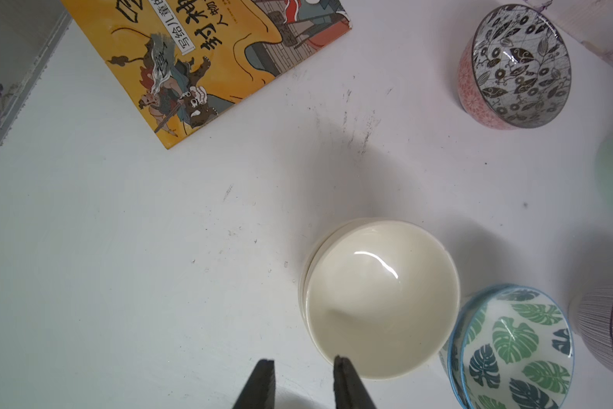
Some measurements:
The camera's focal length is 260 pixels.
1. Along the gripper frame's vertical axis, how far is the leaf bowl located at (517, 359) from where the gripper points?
5.9 inches down
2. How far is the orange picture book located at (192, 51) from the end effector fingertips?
10.7 inches
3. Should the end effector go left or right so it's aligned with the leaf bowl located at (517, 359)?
right
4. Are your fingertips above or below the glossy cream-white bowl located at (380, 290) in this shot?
below
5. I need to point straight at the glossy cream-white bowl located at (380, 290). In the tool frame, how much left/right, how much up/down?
2.8 inches to the right; 2.9 inches down
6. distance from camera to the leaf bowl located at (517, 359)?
10.5 inches
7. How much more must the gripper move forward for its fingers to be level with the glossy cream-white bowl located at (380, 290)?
5.0 inches
